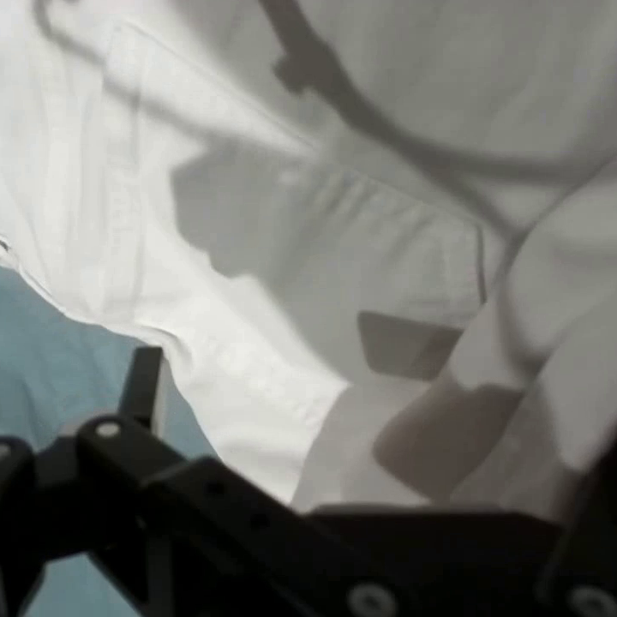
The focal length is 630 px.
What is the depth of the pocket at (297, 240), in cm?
24.6
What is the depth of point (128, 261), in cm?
28.8
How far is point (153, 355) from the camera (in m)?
0.149
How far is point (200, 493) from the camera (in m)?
0.091
